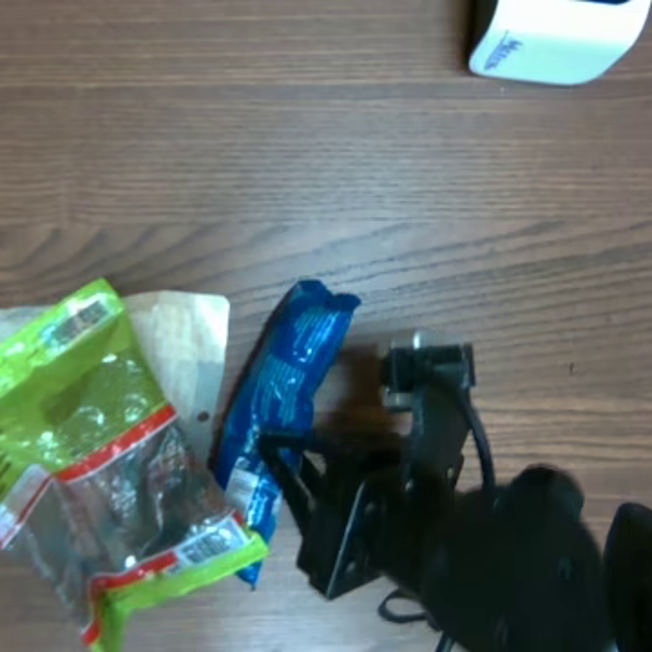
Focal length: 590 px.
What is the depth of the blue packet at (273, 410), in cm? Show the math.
Real size ≈ 14.5 cm
Edge pixels: (237, 508), (322, 282)
Size in pixels = sqrt((322 - 237)^2 + (508 - 282)^2) = 241 px
Depth = focal length * real size / size in pixels = 590 * 14.5 / 241 = 35.5 cm
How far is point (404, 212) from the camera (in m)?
0.392
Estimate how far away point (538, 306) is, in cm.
40.0
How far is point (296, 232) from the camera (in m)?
0.388
